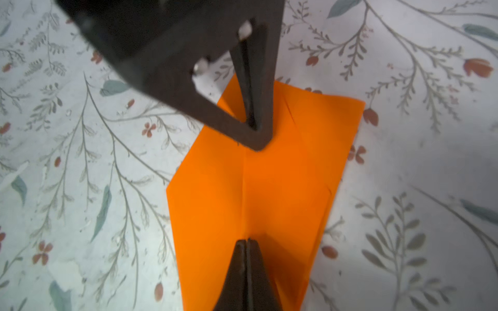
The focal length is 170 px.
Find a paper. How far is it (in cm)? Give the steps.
Position in the image: (239, 193)
Endpoints: (175, 174), (325, 222)
Size in the image = √((325 - 175)² + (222 - 174)²) = 157 px
Physical size ≈ 9.9 cm
Depth = focal length × physical size / size in the image = 170 × 9.9 / 157 = 10.7 cm
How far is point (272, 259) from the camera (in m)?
0.096
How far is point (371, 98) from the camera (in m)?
0.117
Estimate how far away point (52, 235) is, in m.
0.121
